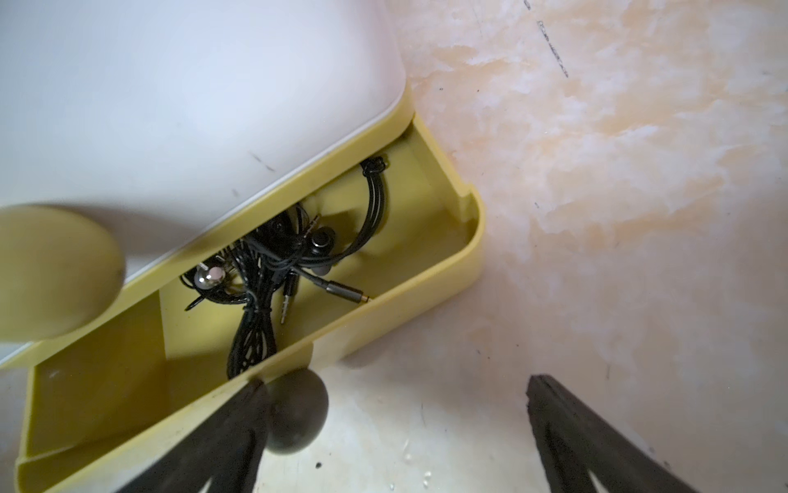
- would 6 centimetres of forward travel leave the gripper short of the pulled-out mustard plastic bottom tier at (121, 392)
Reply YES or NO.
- NO
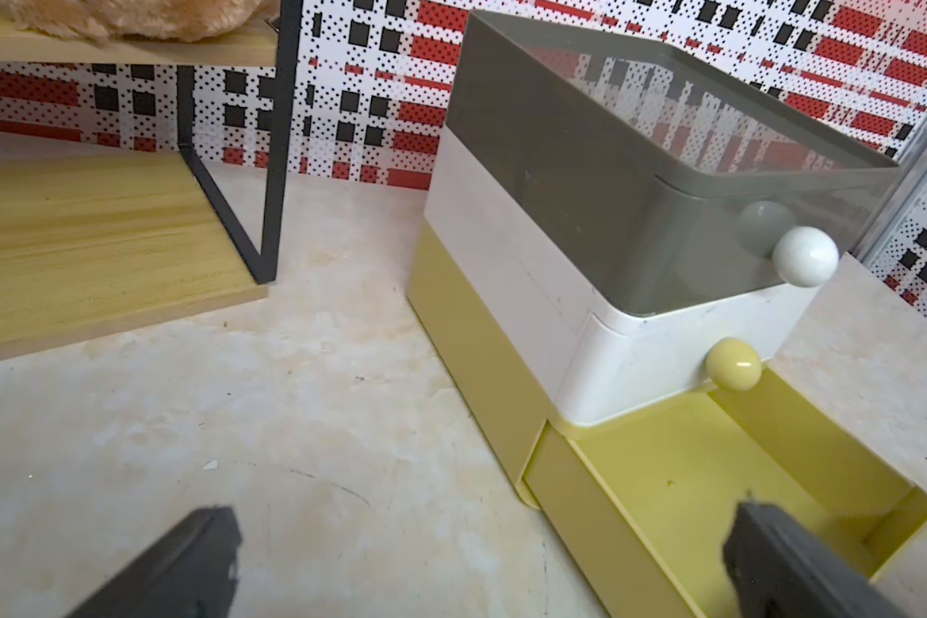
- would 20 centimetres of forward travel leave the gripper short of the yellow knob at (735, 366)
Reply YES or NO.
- NO
